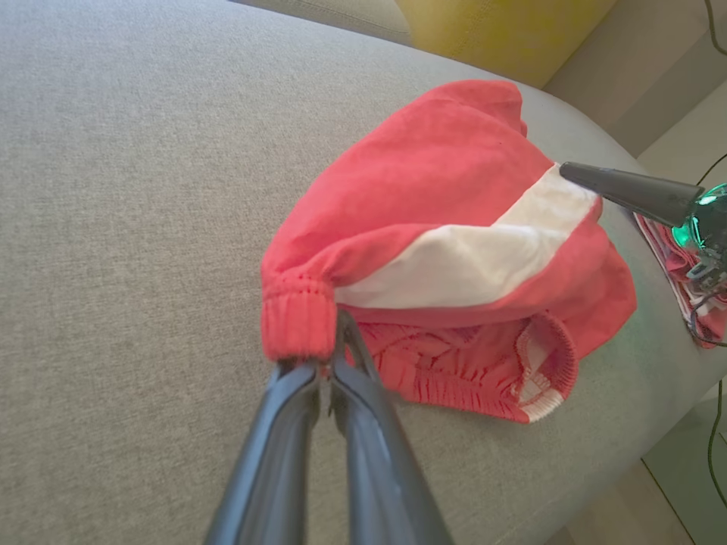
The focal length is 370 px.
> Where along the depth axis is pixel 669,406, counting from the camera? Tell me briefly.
31.7 centimeters from the camera.
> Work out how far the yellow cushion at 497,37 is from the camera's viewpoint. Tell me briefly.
The camera is 70.4 centimeters from the yellow cushion at 497,37.
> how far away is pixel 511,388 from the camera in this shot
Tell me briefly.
Looks like 19.3 centimeters.
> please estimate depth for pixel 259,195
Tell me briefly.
Looks like 19.0 centimeters.
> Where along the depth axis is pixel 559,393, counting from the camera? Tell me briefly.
About 18.6 centimeters.
